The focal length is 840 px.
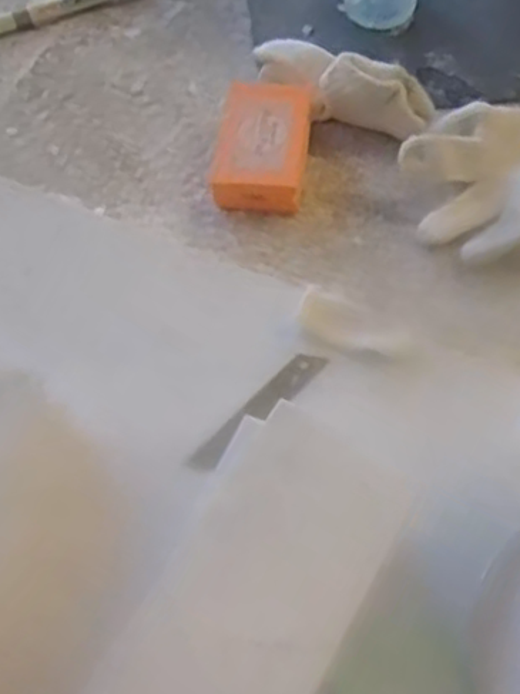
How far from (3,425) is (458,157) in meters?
0.341

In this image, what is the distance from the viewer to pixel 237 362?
0.510 meters

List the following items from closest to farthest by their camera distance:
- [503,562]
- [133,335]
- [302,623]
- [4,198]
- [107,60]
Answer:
[302,623] → [503,562] → [133,335] → [4,198] → [107,60]

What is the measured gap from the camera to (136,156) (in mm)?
620

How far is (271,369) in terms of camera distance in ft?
1.660

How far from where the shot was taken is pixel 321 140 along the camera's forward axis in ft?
2.017

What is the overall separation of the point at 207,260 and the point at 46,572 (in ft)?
0.748

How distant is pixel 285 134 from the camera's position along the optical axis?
57.8cm

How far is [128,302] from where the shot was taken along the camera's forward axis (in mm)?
538

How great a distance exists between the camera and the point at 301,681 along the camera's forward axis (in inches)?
12.94

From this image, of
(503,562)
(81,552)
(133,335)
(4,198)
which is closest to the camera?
(503,562)

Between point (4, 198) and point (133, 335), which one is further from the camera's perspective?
point (4, 198)

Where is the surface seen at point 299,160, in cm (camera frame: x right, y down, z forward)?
(2.7, -12.8, 57.3)

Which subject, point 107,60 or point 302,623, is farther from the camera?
point 107,60

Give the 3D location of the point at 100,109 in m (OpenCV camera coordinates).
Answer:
(-0.123, -0.184, 0.649)

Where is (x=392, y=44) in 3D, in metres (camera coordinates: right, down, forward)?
(0.106, -0.242, 0.664)

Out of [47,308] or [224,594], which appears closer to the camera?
[224,594]

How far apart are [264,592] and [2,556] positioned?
14.5cm

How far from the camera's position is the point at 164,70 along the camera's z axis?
66.9 cm

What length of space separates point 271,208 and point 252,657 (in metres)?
0.319

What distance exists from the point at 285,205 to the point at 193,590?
0.976 feet

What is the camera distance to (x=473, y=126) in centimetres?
57.5

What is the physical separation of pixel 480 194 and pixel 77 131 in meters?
0.303
